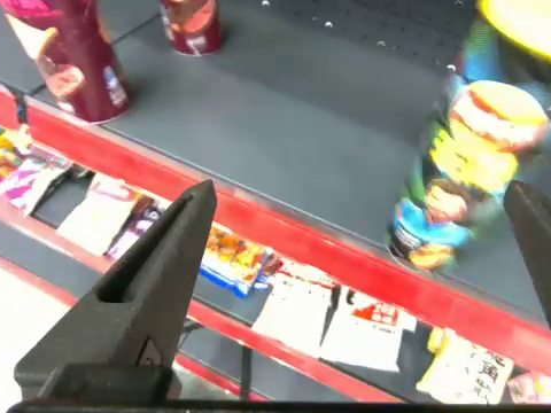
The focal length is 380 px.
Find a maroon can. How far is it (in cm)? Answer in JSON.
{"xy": [61, 32], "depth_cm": 29.0}
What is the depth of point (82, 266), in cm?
110.0
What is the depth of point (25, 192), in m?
0.769
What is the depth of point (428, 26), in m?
0.464
